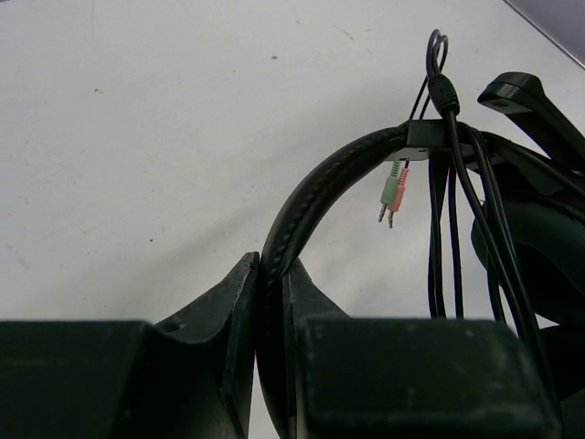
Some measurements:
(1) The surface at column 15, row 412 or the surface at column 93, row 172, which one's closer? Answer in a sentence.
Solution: Checking the surface at column 93, row 172 against the surface at column 15, row 412, the one with less depth is the surface at column 15, row 412.
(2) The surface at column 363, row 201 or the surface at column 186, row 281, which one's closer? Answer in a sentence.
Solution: Checking the surface at column 186, row 281 against the surface at column 363, row 201, the one with less depth is the surface at column 186, row 281.
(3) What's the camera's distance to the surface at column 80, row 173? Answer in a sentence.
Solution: Along the camera's viewing axis, the surface at column 80, row 173 is 0.350 m out.
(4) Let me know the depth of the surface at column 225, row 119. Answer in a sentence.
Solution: The surface at column 225, row 119 appears at a camera distance of 0.397 m.
